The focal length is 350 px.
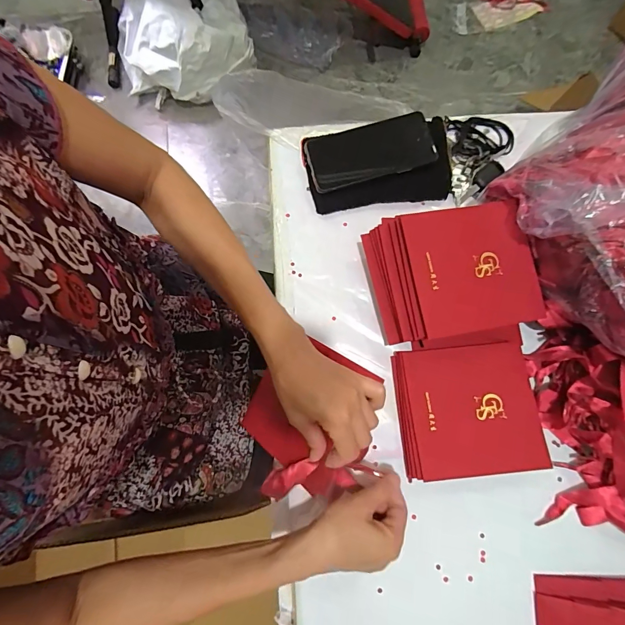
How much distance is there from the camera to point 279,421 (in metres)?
0.423

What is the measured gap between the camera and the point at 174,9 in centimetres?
127.2

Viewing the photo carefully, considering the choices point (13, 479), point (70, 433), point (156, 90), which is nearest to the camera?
point (13, 479)

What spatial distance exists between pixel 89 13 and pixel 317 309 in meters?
1.792

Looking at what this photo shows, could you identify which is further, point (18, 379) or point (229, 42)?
point (229, 42)

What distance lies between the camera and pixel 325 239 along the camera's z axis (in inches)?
18.72

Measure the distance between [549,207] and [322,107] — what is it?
399 millimetres

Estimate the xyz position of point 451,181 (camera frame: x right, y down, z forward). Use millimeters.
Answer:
(187, -175, 472)

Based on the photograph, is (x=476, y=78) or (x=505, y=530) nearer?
(x=505, y=530)

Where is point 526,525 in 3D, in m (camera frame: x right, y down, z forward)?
(0.245, 0.244, 0.403)

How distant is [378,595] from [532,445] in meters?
0.236

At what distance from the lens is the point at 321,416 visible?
31.3cm

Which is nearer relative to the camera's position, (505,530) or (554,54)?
(505,530)

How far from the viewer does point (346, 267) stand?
467 mm

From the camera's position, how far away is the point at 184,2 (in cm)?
126.5

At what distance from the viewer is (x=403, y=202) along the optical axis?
0.482 m

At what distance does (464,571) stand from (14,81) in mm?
583

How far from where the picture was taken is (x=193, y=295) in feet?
1.547

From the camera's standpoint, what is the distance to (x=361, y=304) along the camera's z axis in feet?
1.491

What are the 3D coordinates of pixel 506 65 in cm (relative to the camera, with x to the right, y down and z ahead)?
(79.5, -101.2, 144.2)

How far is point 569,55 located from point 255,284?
1.790 m

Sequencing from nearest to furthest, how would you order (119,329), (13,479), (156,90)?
(13,479), (119,329), (156,90)

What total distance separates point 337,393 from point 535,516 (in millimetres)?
294
